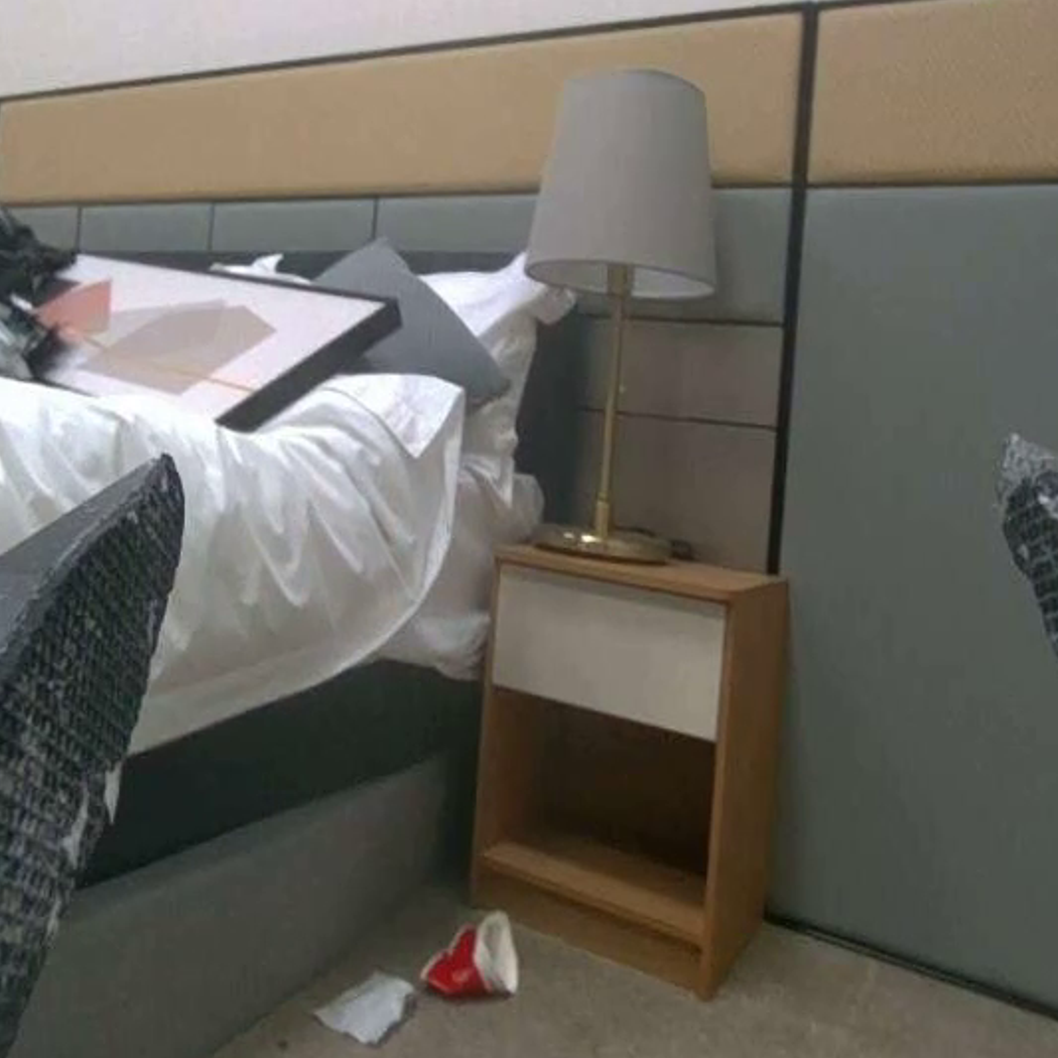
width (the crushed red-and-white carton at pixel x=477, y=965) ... 0.4 feet.
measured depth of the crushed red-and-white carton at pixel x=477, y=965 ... 4.3 feet.
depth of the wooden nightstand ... 4.6 feet.
